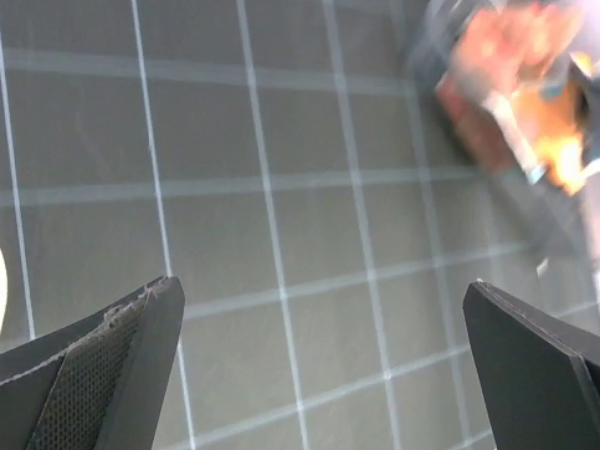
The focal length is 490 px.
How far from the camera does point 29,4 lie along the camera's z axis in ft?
1.32

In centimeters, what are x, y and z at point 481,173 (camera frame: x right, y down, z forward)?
(24.4, -6.9, 64.0)

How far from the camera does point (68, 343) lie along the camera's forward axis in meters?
0.09

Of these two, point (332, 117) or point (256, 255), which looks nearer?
point (256, 255)

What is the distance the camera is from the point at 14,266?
371 mm

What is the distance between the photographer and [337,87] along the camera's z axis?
54.2cm

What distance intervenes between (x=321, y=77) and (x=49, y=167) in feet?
0.93

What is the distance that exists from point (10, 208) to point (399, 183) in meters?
0.38

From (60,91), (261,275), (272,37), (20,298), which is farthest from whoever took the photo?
(272,37)

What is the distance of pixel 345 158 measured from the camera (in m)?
0.53

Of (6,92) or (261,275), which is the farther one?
(261,275)

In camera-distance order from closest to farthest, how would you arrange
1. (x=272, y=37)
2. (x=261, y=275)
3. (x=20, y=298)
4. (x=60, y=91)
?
1. (x=20, y=298)
2. (x=60, y=91)
3. (x=261, y=275)
4. (x=272, y=37)

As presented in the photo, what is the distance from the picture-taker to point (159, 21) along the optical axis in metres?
0.45

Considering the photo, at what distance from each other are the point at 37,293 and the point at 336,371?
10.85 inches

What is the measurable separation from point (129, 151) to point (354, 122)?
245 millimetres

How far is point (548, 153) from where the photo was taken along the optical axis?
67.9 cm

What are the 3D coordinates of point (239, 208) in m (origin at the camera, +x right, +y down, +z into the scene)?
(-0.056, -0.016, 0.464)

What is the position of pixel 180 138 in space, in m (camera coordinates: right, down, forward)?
(-0.106, -0.077, 0.446)

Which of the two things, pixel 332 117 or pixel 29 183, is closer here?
pixel 29 183

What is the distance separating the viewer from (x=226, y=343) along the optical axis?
440 millimetres

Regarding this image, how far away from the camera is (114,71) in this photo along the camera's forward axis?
0.43m

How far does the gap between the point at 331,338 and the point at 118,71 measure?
316 millimetres

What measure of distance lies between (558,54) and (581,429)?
2.334ft
